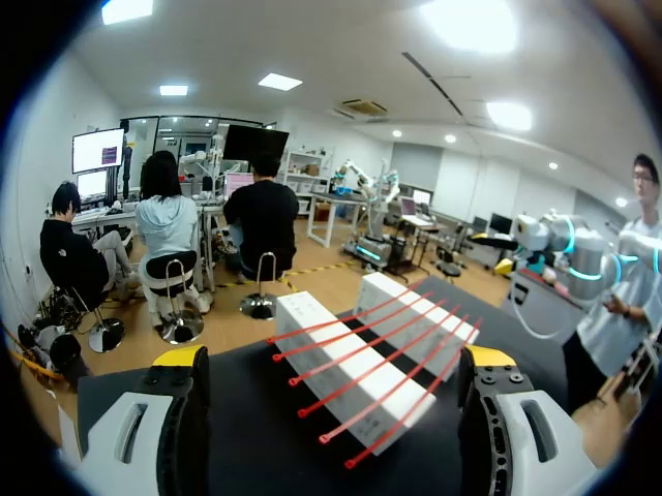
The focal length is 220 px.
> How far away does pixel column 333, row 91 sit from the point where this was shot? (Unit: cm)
297.1 cm.
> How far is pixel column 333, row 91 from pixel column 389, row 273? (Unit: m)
3.128 m.
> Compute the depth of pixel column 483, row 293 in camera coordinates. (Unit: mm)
2669 mm.
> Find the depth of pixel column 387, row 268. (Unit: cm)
288.0 cm.
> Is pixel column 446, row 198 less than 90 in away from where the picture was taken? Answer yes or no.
No.
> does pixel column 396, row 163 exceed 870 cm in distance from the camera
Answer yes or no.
No.
